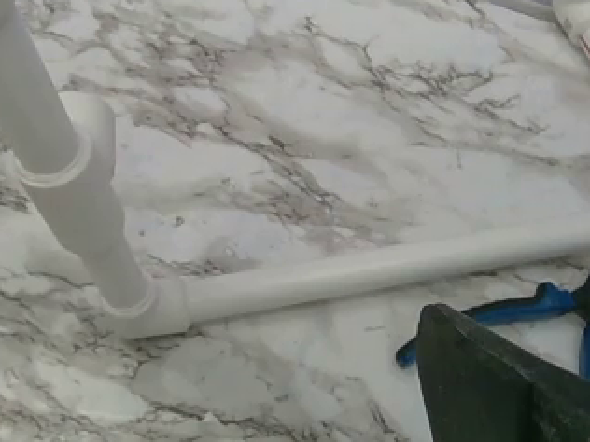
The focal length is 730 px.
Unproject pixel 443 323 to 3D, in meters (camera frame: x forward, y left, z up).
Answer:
(0.133, -0.026, -0.018)

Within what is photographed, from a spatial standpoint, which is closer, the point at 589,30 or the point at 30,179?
the point at 30,179

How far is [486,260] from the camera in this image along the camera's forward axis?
46.4 cm

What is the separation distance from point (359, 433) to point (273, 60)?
0.939 ft

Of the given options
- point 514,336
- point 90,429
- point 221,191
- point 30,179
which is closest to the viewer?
point 30,179

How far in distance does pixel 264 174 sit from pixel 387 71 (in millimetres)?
131

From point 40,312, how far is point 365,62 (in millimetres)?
300

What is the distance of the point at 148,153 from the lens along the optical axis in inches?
20.25

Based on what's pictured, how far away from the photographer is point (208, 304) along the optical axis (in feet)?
1.428

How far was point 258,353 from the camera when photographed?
1.456 ft

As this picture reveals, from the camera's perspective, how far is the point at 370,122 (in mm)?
535

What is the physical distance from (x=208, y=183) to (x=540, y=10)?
0.996ft

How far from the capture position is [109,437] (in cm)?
41.4

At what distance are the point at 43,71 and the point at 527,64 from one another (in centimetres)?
41.8

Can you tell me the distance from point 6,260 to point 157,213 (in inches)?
4.11

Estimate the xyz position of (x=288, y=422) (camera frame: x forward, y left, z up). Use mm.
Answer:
(424, 4, -117)

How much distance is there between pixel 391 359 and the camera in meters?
0.446

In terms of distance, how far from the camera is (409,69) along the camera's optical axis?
56.1 centimetres

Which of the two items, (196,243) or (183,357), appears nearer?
(183,357)

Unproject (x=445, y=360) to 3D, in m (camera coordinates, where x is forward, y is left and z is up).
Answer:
(0.131, -0.026, -0.025)

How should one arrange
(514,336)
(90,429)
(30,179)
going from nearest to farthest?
(30,179), (90,429), (514,336)

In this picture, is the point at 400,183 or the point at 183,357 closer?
the point at 183,357

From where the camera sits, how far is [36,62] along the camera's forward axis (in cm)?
24.1
